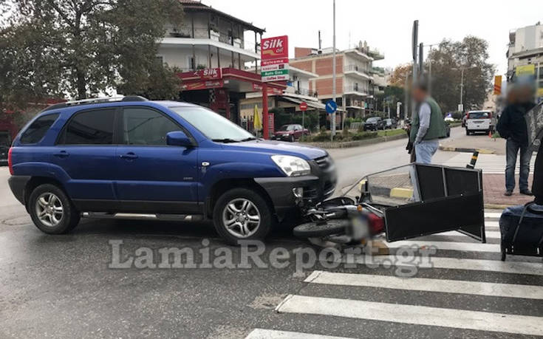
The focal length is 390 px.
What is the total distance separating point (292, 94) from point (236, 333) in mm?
46478

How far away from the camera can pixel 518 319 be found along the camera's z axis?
3033mm

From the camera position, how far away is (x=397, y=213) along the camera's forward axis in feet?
14.0

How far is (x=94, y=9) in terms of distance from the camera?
2080 centimetres

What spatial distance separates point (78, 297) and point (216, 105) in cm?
2895

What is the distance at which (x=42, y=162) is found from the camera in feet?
18.4

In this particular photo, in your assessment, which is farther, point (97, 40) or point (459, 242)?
point (97, 40)

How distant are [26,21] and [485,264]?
22.3 m

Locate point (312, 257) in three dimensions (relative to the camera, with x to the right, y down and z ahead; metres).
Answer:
(0.48, 1.02, 4.52)

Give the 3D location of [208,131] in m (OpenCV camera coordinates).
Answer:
(-0.83, -0.51, 5.20)

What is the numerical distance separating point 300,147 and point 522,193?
520cm

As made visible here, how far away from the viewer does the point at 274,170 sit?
15.1ft

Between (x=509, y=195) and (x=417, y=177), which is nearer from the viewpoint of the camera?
(x=417, y=177)

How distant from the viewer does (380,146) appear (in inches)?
941

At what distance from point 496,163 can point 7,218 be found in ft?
46.6

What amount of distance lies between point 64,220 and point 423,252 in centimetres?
490

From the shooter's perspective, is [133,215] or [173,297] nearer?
[173,297]

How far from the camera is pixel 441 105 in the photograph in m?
6.18

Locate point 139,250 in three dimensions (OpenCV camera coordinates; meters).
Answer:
(-1.67, 1.03, 4.97)

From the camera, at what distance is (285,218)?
15.6 ft

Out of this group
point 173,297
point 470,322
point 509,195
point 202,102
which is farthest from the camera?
point 202,102

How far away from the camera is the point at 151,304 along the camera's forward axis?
137 inches

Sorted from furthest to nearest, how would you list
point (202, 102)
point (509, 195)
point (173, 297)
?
1. point (202, 102)
2. point (509, 195)
3. point (173, 297)
